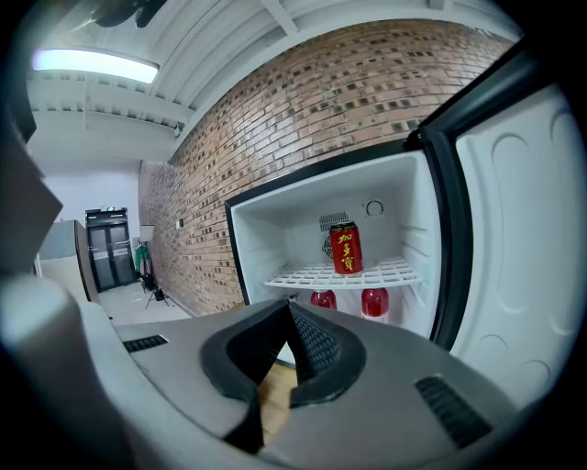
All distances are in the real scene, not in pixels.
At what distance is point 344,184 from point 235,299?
47.53 inches

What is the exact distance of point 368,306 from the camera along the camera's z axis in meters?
0.273

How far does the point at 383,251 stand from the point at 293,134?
695 millimetres

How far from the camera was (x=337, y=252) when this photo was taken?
0.287 meters

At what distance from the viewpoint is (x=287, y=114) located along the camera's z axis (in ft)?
2.110

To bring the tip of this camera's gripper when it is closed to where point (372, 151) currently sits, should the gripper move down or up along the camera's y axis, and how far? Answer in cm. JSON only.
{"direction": "up", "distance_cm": 16.9}

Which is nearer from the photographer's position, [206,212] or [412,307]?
[412,307]

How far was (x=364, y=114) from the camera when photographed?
47.7 cm

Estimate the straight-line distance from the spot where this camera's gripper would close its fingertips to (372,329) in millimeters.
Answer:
68

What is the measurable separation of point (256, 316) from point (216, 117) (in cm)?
149.0

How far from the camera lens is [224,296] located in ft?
3.741

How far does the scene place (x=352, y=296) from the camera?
1.214 ft

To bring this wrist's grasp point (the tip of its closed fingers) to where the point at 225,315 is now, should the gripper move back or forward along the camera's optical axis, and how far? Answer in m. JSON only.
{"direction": "back", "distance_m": 0.030}

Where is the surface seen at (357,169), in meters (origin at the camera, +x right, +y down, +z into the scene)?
(0.093, -0.093, 0.183)

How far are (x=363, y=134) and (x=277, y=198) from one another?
543mm

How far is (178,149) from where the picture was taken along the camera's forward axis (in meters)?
1.322

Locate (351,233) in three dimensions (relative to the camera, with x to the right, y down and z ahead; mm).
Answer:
(119, 2, 270)

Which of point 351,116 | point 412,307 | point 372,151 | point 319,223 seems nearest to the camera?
point 372,151

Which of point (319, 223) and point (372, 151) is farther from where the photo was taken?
point (319, 223)

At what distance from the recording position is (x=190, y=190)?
1208 mm

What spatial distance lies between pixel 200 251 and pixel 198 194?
0.570m

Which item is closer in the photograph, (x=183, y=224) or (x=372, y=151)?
(x=372, y=151)

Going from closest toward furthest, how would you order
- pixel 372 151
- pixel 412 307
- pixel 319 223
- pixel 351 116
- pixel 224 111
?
pixel 372 151
pixel 412 307
pixel 319 223
pixel 351 116
pixel 224 111

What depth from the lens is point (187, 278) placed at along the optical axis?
5.105 feet

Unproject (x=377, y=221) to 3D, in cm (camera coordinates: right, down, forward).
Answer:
(22.9, -3.0, 34.5)

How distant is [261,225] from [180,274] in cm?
219.0

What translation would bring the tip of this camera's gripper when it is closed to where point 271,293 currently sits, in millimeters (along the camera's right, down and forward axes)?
(-55, 120, 266)
